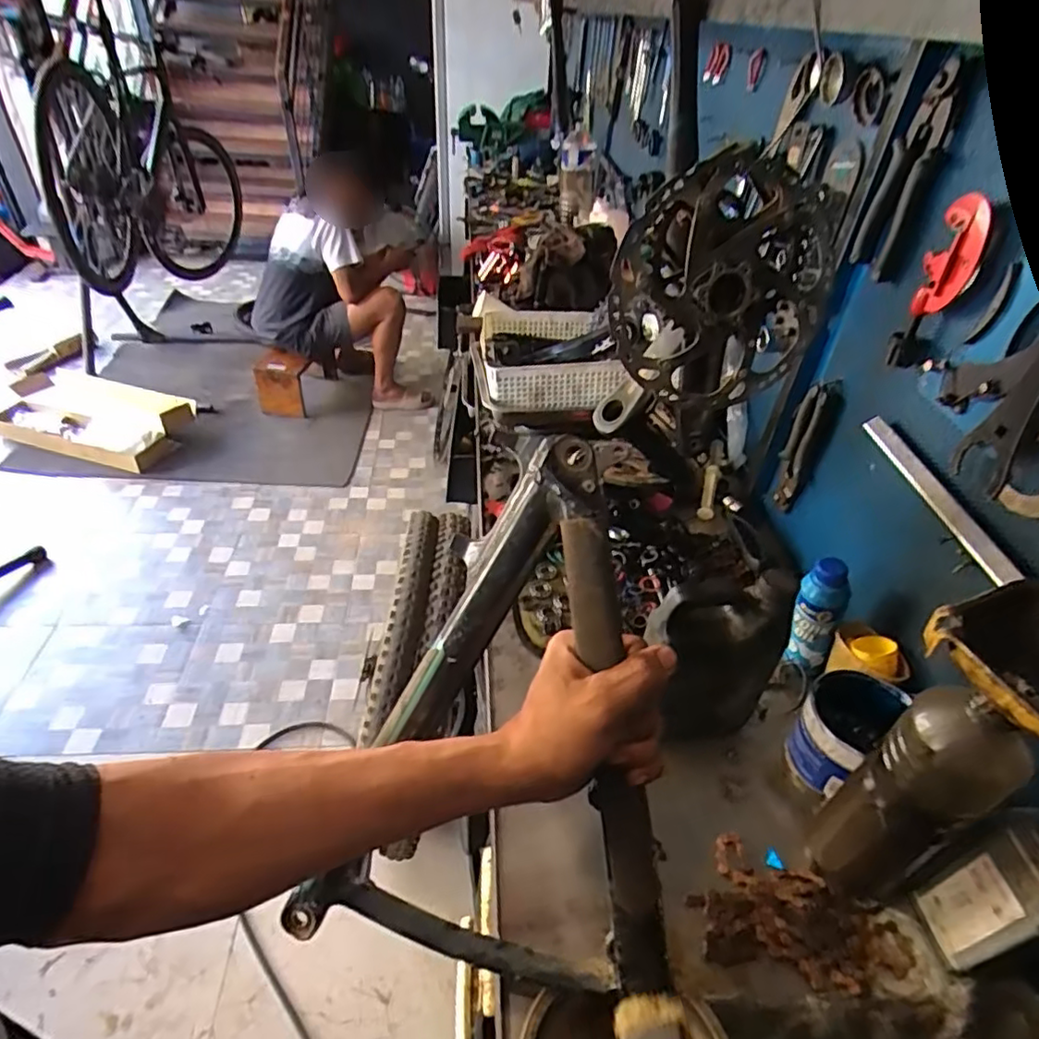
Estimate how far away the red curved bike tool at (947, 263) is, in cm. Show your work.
Edges: (980, 192), (918, 318)
True size across the line of sight ~ 12.5 cm
Apparent size = sqrt((980 - 918)**2 + (318 - 192)**2) = 140 px
Focal length ~ 620 px
Depth = focal length * true size / apparent size = 620 * 12.5 / 140 = 55.4 cm
